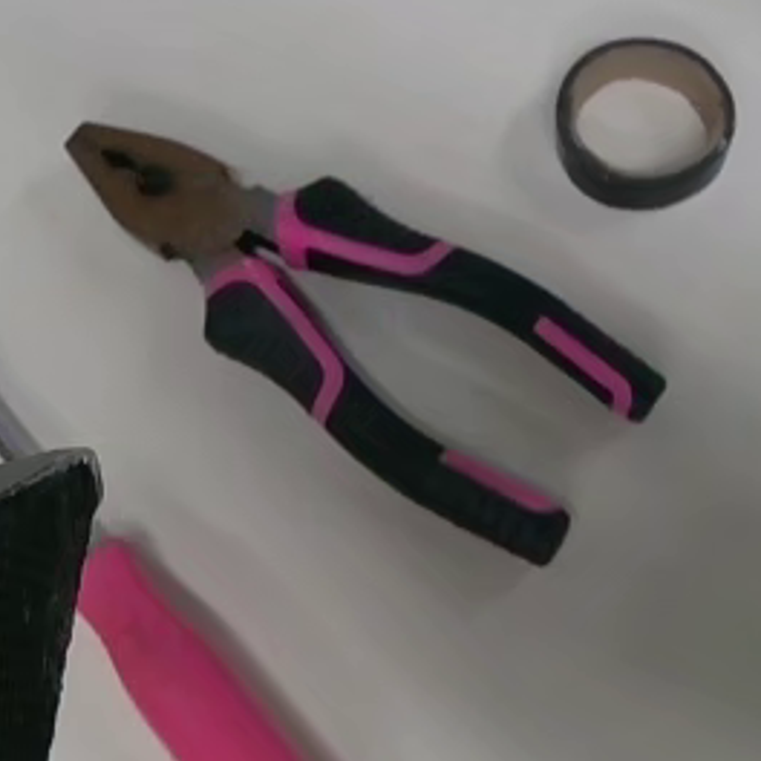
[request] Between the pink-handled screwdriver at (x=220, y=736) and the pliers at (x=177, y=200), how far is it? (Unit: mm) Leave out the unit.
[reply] 124
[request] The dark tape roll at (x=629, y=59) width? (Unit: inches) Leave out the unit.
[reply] 1.6
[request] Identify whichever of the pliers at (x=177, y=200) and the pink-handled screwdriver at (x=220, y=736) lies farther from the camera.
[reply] pliers
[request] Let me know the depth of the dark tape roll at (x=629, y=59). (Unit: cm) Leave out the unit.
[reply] 27.6
